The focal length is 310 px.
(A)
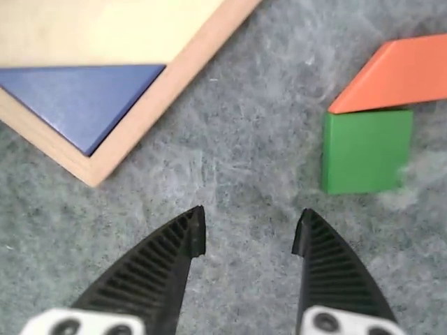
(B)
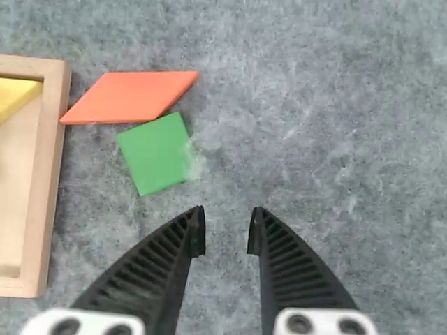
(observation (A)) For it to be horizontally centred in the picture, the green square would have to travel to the left.
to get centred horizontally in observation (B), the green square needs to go right.
